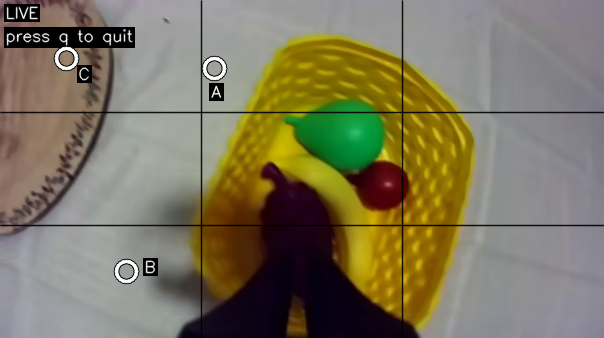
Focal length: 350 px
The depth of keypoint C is 11.5 in.
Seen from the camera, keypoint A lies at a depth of 13.1 in.
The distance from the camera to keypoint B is 10.7 in.
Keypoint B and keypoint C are 9.1 in apart.
